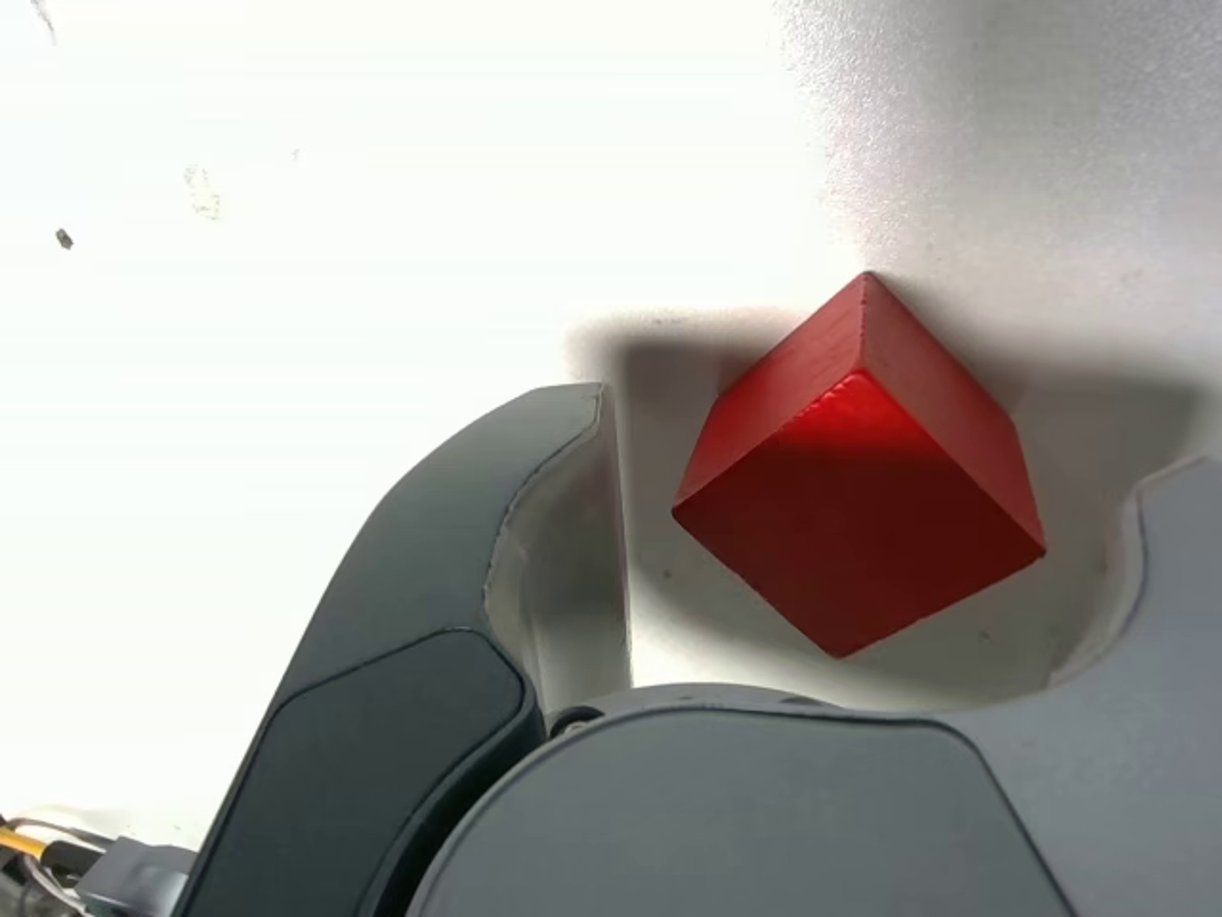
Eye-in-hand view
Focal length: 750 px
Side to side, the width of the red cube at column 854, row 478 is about 5 cm.
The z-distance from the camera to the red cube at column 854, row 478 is 11 cm.
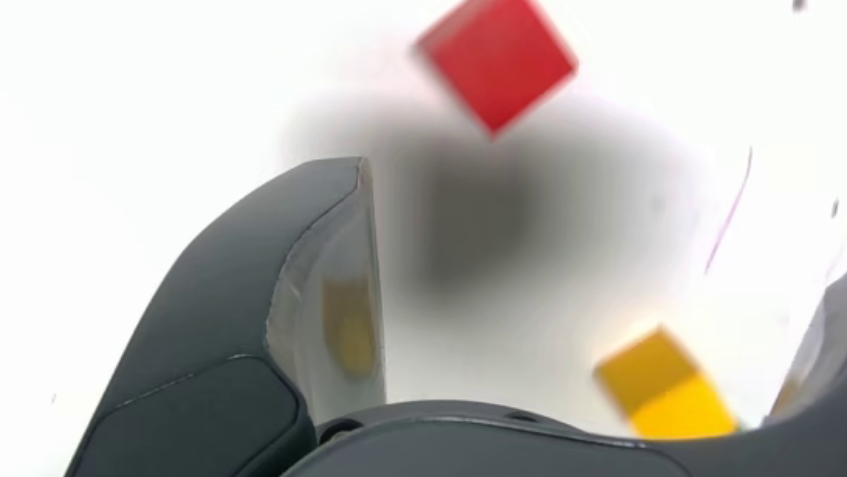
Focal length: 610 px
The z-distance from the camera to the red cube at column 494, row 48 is 22 cm.
